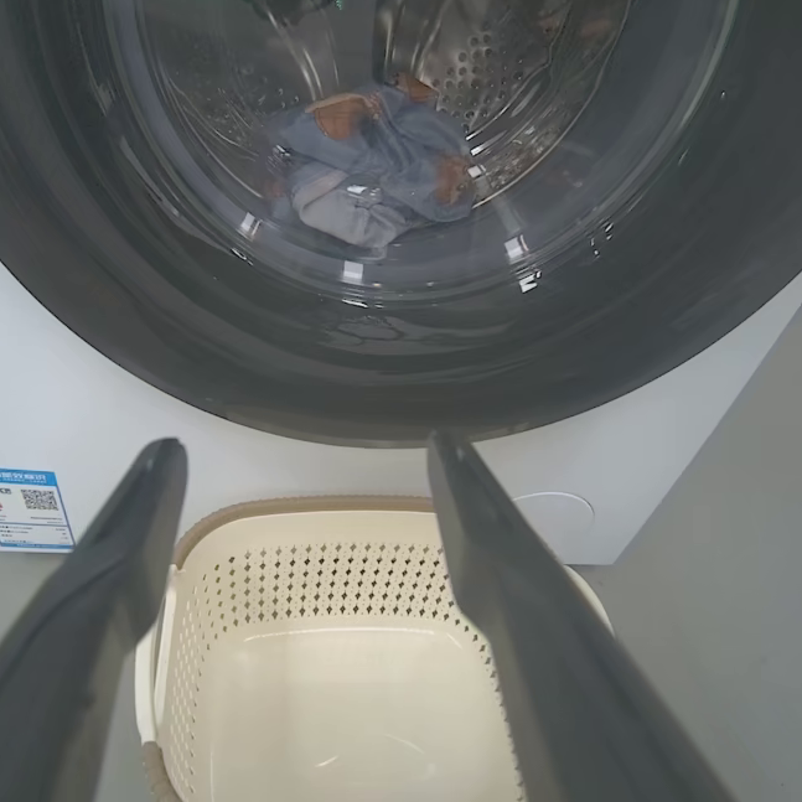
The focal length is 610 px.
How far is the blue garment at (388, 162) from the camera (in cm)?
42.7
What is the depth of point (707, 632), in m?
0.55
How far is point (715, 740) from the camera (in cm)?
47.1
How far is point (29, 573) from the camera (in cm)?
53.1
